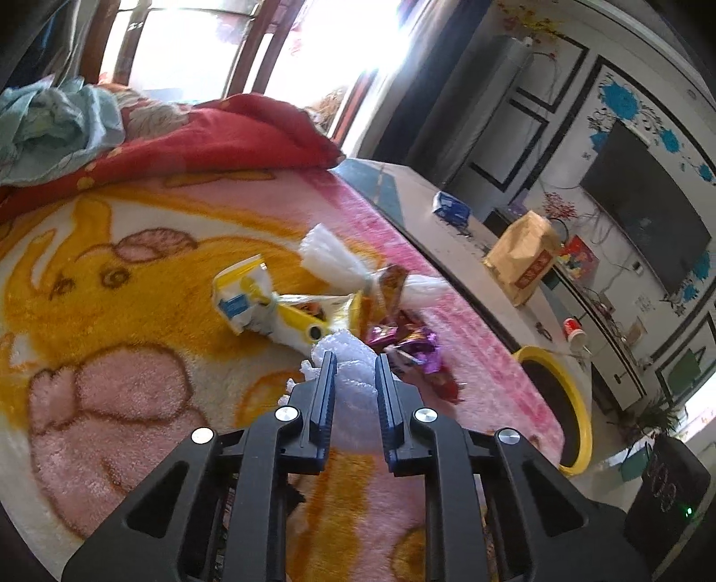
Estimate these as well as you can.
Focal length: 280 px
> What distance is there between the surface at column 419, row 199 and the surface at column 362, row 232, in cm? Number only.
78.2
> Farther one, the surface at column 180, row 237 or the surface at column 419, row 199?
surface at column 419, row 199
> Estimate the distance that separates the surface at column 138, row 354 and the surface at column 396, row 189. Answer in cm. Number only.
100.5
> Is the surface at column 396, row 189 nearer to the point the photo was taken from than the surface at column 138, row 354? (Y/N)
N.
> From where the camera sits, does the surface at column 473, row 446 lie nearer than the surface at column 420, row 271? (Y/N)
Y.
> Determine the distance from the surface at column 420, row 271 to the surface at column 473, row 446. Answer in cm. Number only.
28.7
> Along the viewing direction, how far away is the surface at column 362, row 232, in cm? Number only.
34.6
